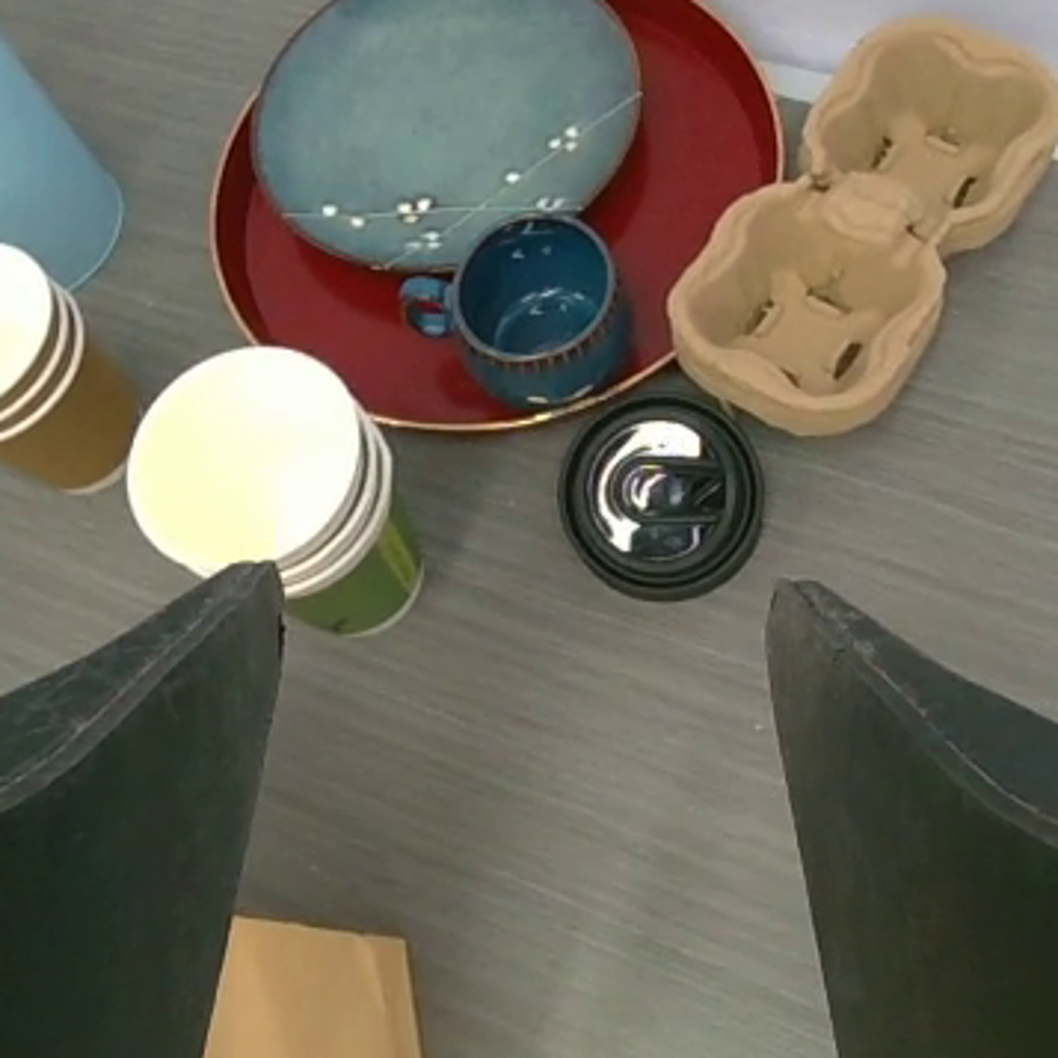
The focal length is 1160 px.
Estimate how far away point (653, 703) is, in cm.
50.3
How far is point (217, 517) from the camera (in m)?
0.413
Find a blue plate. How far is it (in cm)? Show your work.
Location: (460, 96)
Opposite edges: (265, 186), (624, 31)
Apparent size = sqrt((624 - 265)^2 + (186 - 31)^2) = 391 px
Actual size: about 20.9 cm
Distance = focal length * actual size / apparent size = 1160 * 20.9 / 391 = 62.0 cm
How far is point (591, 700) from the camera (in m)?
0.507
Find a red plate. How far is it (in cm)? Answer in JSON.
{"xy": [703, 149], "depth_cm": 61.2}
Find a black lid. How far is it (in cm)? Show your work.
Location: (659, 490)
Opposite edges: (591, 424), (736, 569)
Apparent size = sqrt((736 - 591)^2 + (569 - 424)^2) = 205 px
Actual size: about 8.8 cm
Distance = focal length * actual size / apparent size = 1160 * 8.8 / 205 = 49.8 cm
